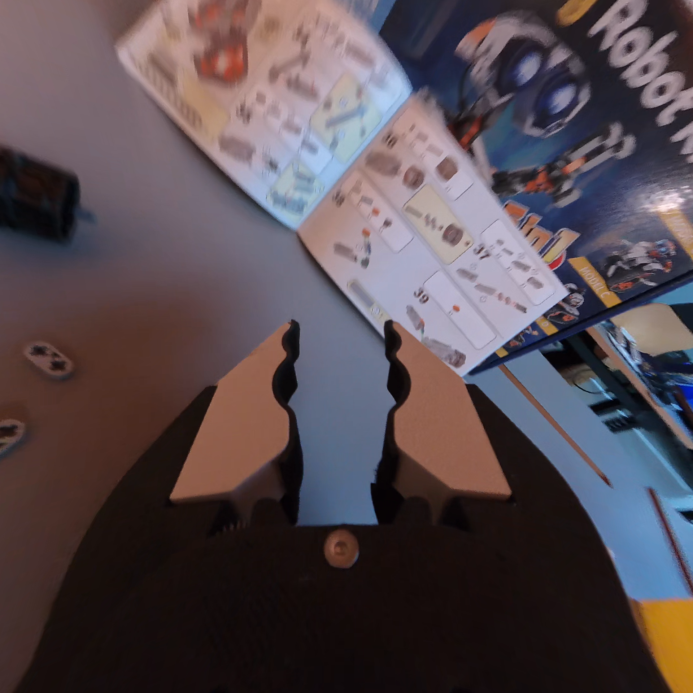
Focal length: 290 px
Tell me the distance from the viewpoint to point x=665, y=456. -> ~420.6cm
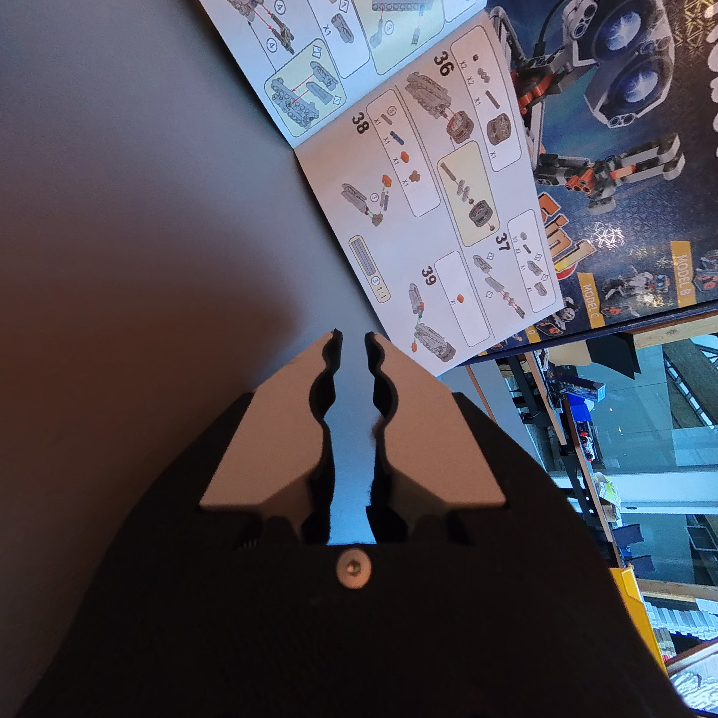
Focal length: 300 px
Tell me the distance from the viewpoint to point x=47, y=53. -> ~9.2cm
